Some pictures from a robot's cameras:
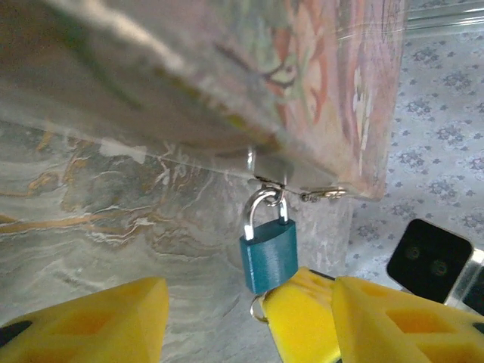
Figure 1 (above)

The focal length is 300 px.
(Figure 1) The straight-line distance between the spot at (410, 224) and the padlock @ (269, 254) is 0.114 m.
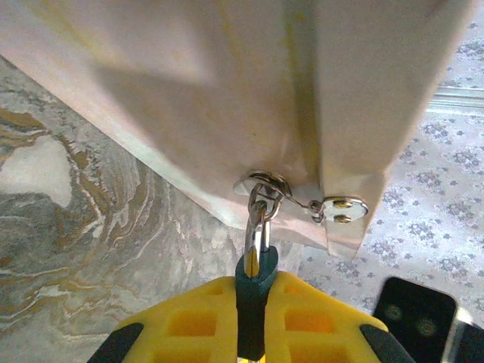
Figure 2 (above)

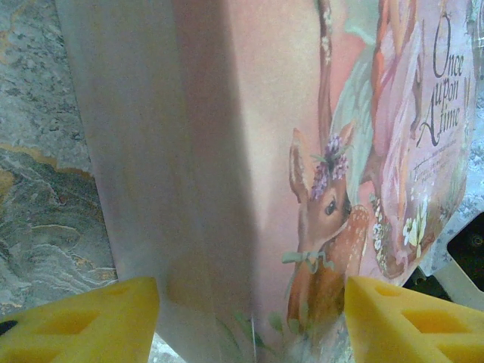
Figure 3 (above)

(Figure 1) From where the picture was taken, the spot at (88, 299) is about 0.074 m away.
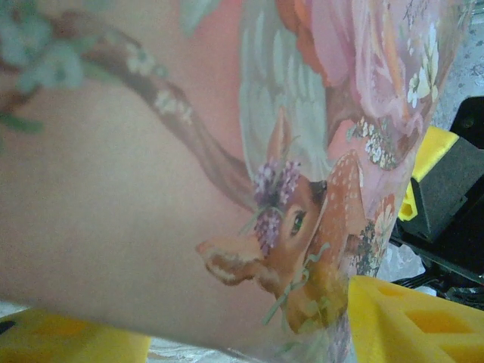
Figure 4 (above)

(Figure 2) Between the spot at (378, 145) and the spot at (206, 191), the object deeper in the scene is the spot at (206, 191).
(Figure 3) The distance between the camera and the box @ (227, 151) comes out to 0.059 m.
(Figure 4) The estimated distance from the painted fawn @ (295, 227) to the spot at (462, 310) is 0.042 m.
